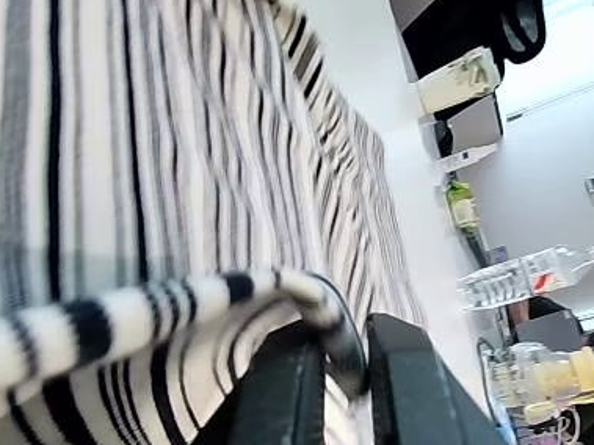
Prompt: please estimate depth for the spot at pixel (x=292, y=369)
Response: 75 millimetres.

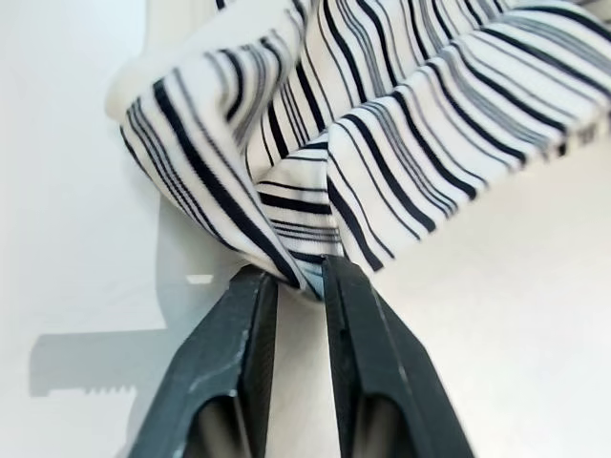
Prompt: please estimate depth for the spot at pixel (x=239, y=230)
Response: 80 millimetres.

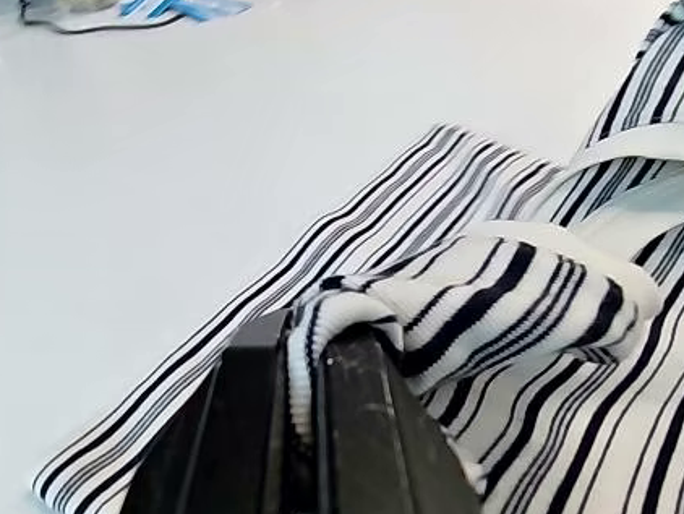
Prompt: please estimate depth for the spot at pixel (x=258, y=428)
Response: 61 millimetres.

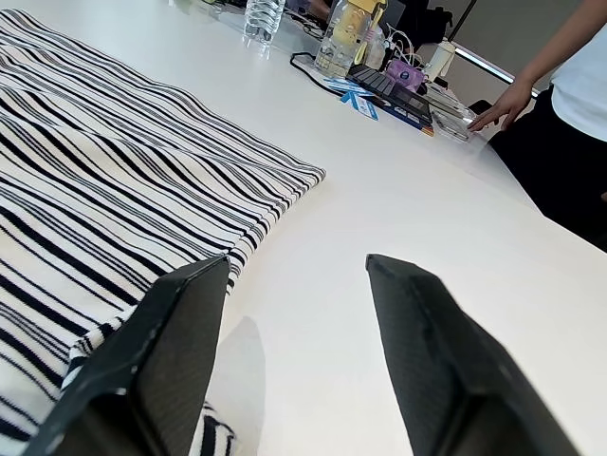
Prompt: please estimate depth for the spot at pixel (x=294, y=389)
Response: 129 millimetres.

